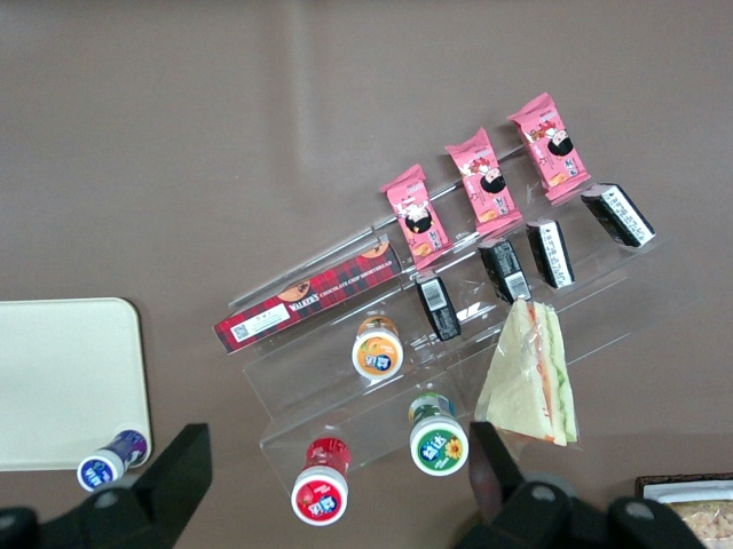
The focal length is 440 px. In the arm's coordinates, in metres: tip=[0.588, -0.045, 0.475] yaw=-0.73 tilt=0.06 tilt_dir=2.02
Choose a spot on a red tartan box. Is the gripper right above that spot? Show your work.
Red tartan box: at (309, 302)
Spot straight below the gripper: (384, 276)
Gap right in the image ≈ -0.087 m
Gap up in the image ≈ -0.018 m
Image right, in the arm's axes = (cos(yaw), sin(yaw)) = (cos(-0.73), sin(-0.73)) = (0.745, -0.667)
Image up, in the arm's axes = (-sin(yaw), cos(yaw)) = (0.667, 0.745)
Move = gap right × image right + gap up × image up = -0.087 × (0.745, -0.667) + (-0.018) × (0.667, 0.745) = (-0.077, 0.045) m
Target = tip + move = (0.588, -0.045) + (-0.077, 0.045) = (0.511, 0.000) m
Length of the move = √((-0.077)² + 0.045²) = 0.089 m
Lined up (within 0.02 m)? 0.089 ≥ 0.02, so no
